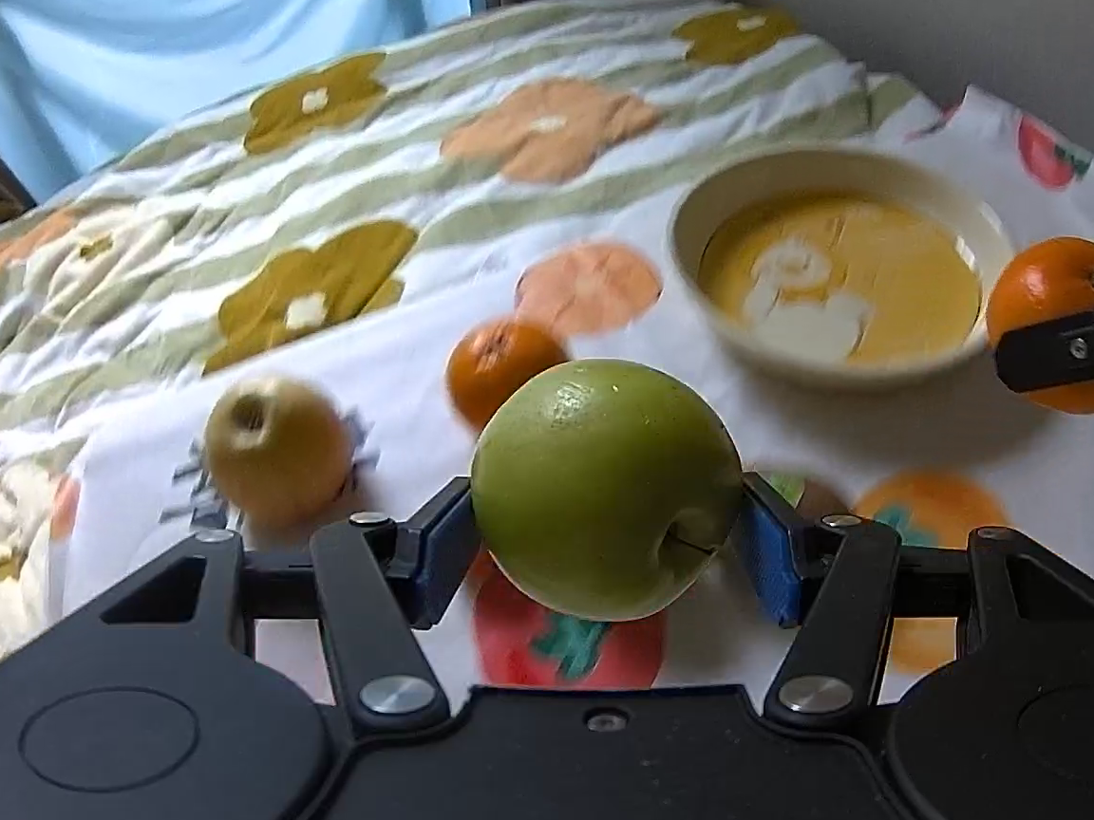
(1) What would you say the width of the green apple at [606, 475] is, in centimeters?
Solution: It measures about 4.9 centimeters.
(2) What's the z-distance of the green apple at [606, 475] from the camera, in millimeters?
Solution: About 119 millimeters.
